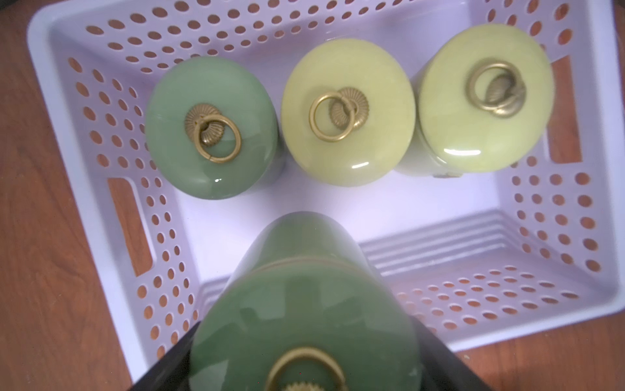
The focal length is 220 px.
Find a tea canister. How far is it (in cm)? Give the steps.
Pixel: (348, 99)
Edges: (282, 101), (414, 124)
Size in the image = sqrt((414 - 282)^2 + (124 - 101)^2) = 134 px
Actual size ≈ 8.0 cm
Distance from the camera = focal length * actual size / size in the image = 220 * 8.0 / 134 = 13.1 cm
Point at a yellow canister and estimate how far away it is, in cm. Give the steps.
Pixel: (485, 90)
Edges: (415, 92), (549, 117)
Size in the image = sqrt((549 - 415)^2 + (117 - 92)^2) = 136 px
Actual size ≈ 8.1 cm
Distance from the camera = focal length * actual size / size in the image = 220 * 8.1 / 136 = 13.1 cm
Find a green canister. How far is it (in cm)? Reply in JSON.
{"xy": [304, 325], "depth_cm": 6.5}
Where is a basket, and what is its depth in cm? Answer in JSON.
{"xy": [495, 253], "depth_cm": 22.1}
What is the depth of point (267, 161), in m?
0.138
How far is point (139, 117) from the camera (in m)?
0.197
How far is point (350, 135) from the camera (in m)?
0.126
